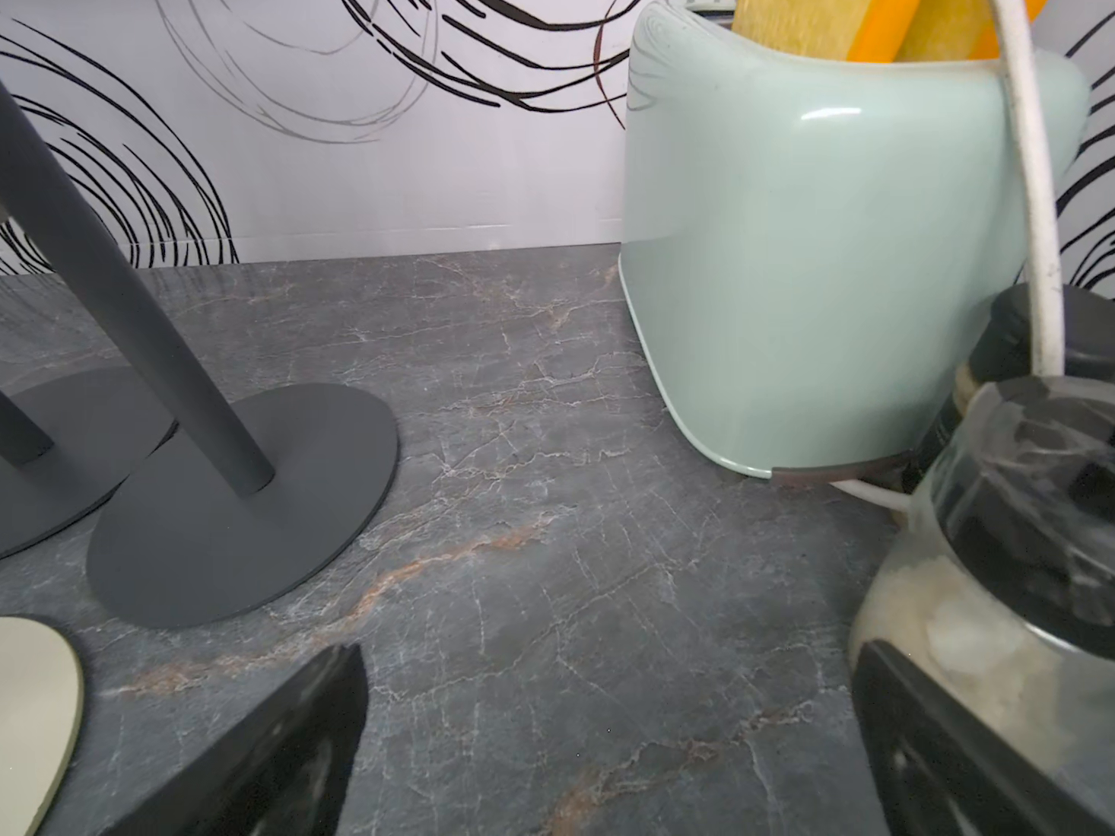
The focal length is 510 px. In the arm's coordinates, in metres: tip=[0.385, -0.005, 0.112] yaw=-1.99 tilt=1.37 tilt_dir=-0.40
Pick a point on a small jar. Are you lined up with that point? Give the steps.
Small jar: at (1065, 615)
Going straight down, the gripper lands at: (623, 832)
Error right in the picture ≈ 0.098 m
Error up in the picture ≈ 0.014 m
Picture right, in the arm's axes = (cos(yaw), sin(yaw)) = (cos(-1.99), sin(-1.99)) = (-0.407, -0.913)
Picture up, in the arm's axes = (-sin(yaw), cos(yaw)) = (0.913, -0.407)
Move = error right · picture right + error up · picture up = 0.098 · (-0.407, -0.913) + 0.014 · (0.913, -0.407) = (-0.027, -0.095) m
Target = tip + move = (0.385, -0.005) + (-0.027, -0.095) = (0.358, -0.100) m
Distance to move = √((-0.027)² + (-0.095)²) = 0.099 m
Lined up (within 0.02 m)? 0.099 ≥ 0.02, so no
